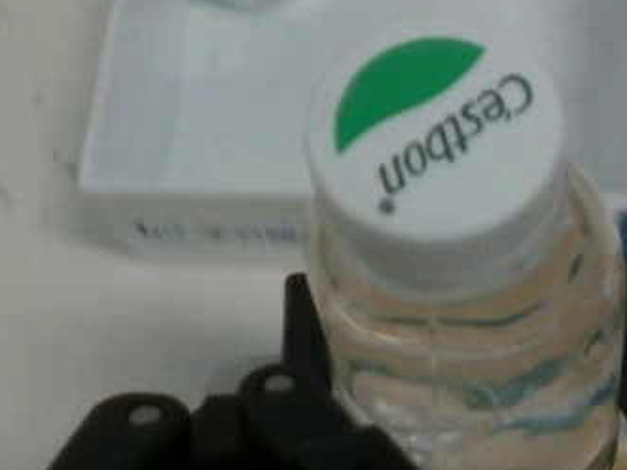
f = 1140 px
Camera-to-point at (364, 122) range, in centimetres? 14.6 centimetres
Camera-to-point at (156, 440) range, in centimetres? 13.2 centimetres
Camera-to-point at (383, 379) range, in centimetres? 16.7 centimetres
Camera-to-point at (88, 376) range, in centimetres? 44.9 centimetres
